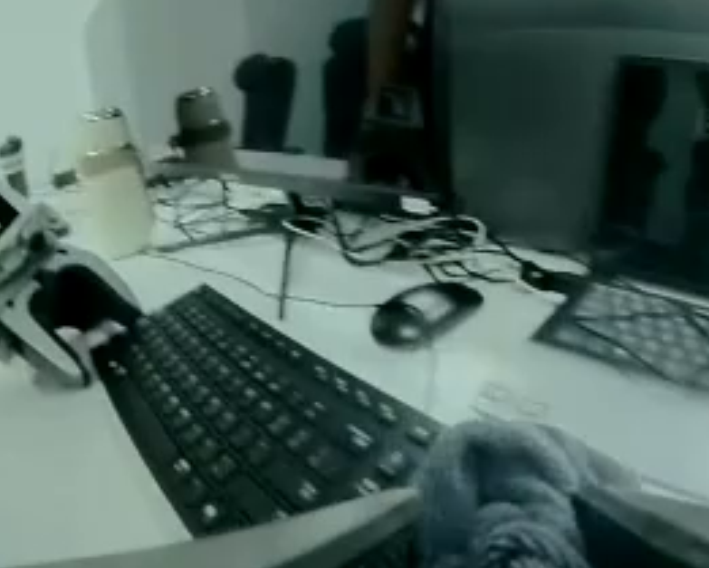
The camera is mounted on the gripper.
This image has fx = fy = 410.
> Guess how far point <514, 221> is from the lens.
Close to 44.2 cm.
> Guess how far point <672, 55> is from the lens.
Close to 24.5 cm.
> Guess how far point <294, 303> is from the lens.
Close to 42.2 cm.
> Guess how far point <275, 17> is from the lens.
Close to 33.9 cm.
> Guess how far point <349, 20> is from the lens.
Close to 28.0 cm.
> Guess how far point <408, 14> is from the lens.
Close to 24.1 cm.
